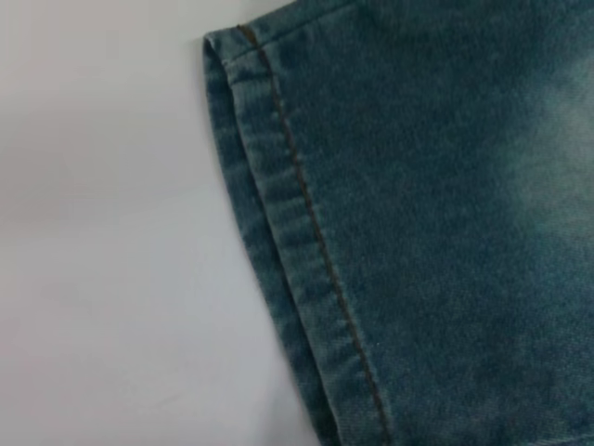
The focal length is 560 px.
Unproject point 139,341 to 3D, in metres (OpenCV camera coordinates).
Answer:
(-0.058, 0.045, 0.220)

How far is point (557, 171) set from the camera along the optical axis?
0.214 meters

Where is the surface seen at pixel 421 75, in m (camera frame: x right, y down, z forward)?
(0.050, -0.058, 0.218)

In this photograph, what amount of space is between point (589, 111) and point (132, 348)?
0.194 m

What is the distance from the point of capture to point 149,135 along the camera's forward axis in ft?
0.735

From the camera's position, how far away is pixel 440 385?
21.1 centimetres

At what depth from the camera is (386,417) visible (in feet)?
0.689

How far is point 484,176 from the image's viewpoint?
215 mm

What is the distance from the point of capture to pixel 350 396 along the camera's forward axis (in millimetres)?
211

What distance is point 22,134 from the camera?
0.745 feet

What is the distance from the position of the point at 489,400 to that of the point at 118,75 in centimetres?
18.9

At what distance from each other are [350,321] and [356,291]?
0.012 m

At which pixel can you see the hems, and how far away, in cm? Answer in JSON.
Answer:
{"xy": [294, 242], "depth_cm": 21.7}

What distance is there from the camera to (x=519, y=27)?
214 millimetres

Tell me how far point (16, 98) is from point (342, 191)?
13.5 centimetres
